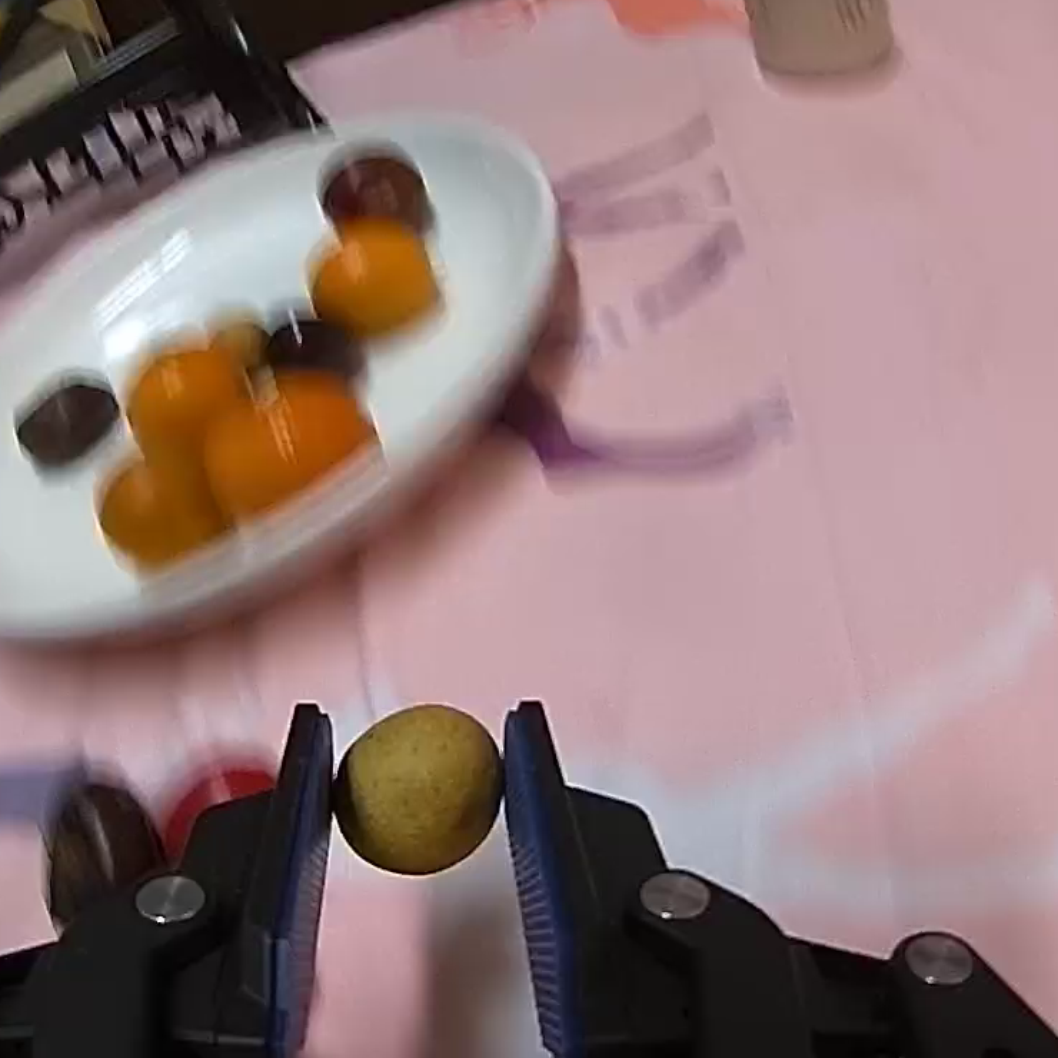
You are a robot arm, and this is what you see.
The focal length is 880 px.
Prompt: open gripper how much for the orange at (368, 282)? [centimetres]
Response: 3.9

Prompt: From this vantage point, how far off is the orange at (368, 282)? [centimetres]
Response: 27.0

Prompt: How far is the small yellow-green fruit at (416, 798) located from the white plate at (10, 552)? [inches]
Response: 9.0

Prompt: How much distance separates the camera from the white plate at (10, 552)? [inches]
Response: 11.3

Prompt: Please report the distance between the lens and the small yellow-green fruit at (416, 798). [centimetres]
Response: 11.1

